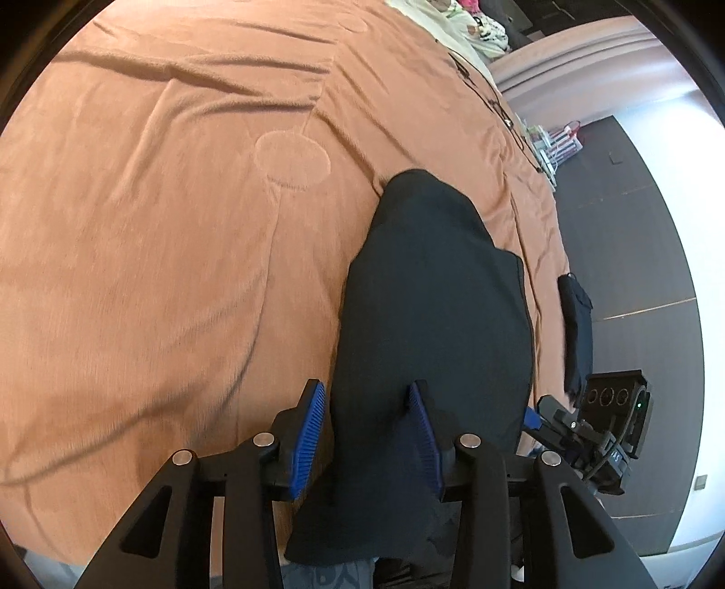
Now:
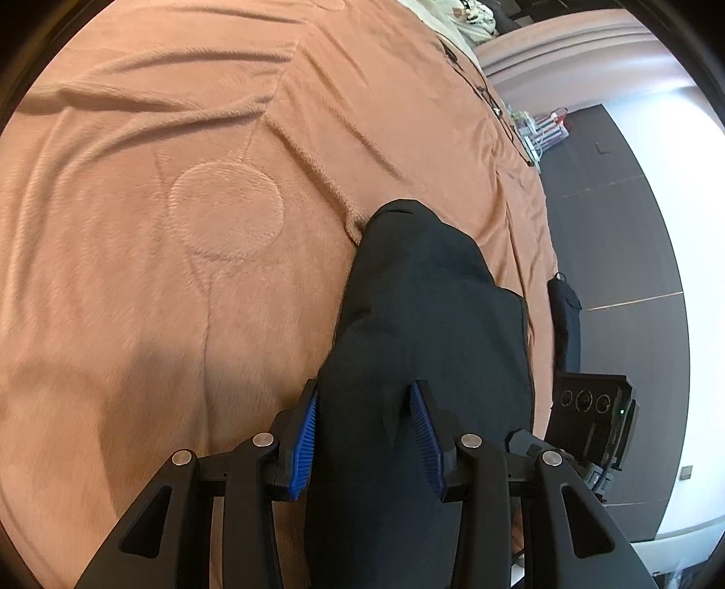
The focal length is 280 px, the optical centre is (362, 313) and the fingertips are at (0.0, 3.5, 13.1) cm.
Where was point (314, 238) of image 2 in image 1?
[350, 185]
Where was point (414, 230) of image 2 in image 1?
[422, 189]
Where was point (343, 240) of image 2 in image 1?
[370, 191]
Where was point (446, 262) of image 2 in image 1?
[448, 213]
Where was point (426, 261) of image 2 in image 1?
[430, 211]
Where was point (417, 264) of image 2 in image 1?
[423, 214]
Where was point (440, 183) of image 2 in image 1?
[449, 171]
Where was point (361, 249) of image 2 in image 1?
[382, 201]
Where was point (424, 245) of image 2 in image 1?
[429, 199]
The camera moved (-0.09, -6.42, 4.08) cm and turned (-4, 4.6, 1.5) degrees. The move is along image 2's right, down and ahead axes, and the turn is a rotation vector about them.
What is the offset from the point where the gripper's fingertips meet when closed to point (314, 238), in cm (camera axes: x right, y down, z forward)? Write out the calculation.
Same point in image 1: (350, 185)
Lens distortion: too large to triangulate
Estimated depth ≈ 13.3 cm
Right of the camera ≈ -2.4 cm
Down from the camera ≈ -3.7 cm
Offset = (right, down, depth) - fingertips = (-2.4, -3.7, 13.3) - (0.0, 3.5, 13.1) = (-2.4, -7.2, 0.2) cm
Would closing now pinch that exact spot? no
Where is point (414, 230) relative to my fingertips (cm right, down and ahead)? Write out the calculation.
Same point in image 1: (422, 189)
Lens distortion: too large to triangulate
Estimated depth ≈ 15.2 cm
Right of the camera ≈ 3.0 cm
Down from the camera ≈ -4.7 cm
Offset = (right, down, depth) - fingertips = (3.0, -4.7, 15.2) - (0.0, 3.5, 13.1) = (3.0, -8.2, 2.1) cm
Would closing now pinch that exact spot? no
